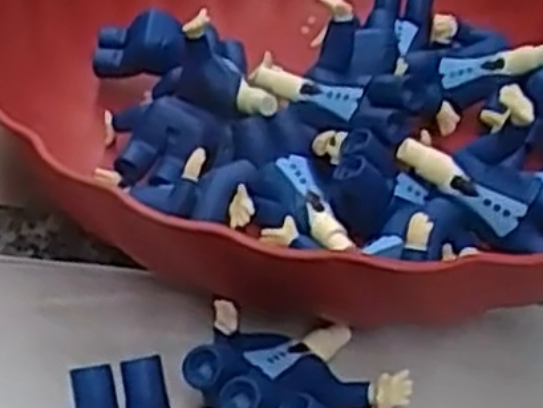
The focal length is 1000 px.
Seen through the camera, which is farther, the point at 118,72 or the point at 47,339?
the point at 118,72

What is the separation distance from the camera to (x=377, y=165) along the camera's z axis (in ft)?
1.021

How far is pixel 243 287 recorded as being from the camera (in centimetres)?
27.0

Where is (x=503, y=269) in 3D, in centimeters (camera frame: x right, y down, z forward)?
(5.6, 1.6, 25.1)

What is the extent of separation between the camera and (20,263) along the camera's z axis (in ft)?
0.979

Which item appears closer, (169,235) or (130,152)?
(169,235)

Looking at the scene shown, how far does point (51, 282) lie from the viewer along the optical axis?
29.6cm

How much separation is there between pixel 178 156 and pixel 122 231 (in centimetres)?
5.3

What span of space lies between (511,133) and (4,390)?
16.0cm

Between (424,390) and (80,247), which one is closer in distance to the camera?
(424,390)

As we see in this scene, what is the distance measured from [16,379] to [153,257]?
52mm

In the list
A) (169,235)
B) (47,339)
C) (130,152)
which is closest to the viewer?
(169,235)

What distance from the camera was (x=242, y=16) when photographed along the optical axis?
1.490ft

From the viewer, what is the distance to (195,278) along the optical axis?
0.274 metres

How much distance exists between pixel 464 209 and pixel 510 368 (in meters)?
0.047

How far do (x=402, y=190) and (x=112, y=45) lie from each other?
12.7cm

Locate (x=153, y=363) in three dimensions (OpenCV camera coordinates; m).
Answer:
(-0.029, 0.040, 0.247)

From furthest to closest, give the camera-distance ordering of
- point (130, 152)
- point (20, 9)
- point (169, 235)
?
point (20, 9)
point (130, 152)
point (169, 235)

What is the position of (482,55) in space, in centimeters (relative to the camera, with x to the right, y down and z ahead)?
(7.6, -5.4, 37.2)

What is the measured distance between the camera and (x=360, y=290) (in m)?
0.256

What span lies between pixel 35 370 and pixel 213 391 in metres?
0.060

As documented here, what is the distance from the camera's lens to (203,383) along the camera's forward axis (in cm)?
25.1

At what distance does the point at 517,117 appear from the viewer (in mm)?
284
